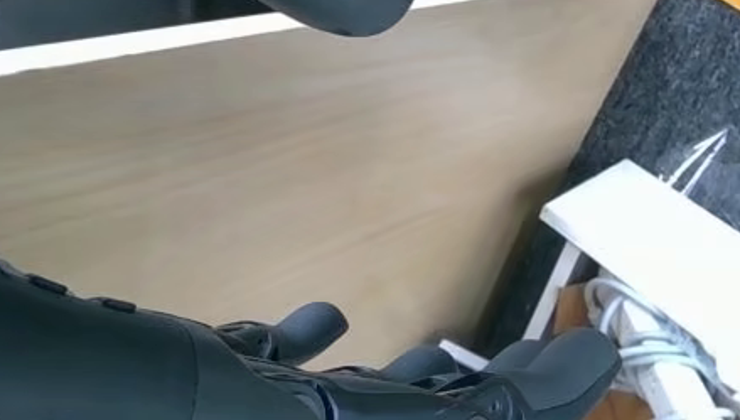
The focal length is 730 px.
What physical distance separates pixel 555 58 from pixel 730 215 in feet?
0.720

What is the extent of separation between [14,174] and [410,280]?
13.71 inches

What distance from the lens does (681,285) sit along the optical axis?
536 mm

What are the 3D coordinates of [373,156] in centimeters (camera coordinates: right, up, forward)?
(0.3, 3.4, 44.8)

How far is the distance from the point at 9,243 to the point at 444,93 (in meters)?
0.262

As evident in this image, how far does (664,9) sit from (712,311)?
25.3 centimetres

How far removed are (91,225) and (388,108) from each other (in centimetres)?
17.8

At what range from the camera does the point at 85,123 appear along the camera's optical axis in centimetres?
30.2

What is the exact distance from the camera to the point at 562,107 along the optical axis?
595 millimetres

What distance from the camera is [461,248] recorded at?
617 mm

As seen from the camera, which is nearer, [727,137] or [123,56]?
[123,56]

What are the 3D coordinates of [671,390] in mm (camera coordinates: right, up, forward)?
(214, -128, 505)

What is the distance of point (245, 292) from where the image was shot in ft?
1.449

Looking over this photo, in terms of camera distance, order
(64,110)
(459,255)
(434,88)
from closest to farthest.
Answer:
(64,110) → (434,88) → (459,255)

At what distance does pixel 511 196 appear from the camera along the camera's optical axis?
630 mm

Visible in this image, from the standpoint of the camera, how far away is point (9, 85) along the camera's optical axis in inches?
10.74

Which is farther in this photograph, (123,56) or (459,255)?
(459,255)

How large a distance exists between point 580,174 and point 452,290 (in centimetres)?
16.7

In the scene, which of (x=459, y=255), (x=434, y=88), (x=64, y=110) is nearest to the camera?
(x=64, y=110)

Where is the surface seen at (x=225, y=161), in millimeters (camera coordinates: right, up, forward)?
(-71, 25, 364)

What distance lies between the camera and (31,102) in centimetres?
28.1

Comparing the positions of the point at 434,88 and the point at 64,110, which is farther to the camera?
the point at 434,88

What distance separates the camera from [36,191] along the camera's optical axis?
0.999 feet
